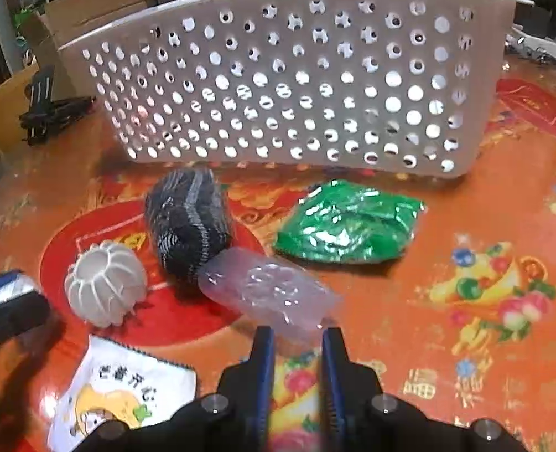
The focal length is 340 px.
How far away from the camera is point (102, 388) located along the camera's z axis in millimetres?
122

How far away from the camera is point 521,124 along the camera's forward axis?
25.3 centimetres

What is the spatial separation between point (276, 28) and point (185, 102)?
79mm

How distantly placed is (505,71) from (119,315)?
1.726 feet

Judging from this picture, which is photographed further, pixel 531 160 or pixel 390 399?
pixel 531 160

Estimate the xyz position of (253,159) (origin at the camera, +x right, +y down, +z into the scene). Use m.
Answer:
(-0.016, -0.045, 0.224)

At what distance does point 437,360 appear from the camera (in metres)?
0.122

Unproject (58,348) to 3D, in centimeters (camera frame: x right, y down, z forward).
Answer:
(-12.5, 6.6, 15.4)

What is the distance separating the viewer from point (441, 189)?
0.649 ft

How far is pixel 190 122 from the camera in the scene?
0.691ft

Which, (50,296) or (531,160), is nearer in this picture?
(50,296)

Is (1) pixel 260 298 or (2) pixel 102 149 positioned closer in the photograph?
(1) pixel 260 298

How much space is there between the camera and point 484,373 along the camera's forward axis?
11.2 centimetres

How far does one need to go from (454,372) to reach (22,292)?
21.1 centimetres

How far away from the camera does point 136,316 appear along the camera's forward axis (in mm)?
163

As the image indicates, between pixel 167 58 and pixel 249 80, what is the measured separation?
2.05 inches

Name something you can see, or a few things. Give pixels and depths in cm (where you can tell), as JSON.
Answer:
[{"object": "white perforated basket", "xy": [290, 90], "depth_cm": 17.5}, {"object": "green foil bag", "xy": [351, 229], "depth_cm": 16.5}, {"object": "white ribbed ring", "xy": [106, 289]}, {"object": "clear plastic packet", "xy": [268, 292]}, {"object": "white snack pouch", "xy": [119, 403], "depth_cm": 11.6}]

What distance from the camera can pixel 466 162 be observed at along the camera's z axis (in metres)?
0.180
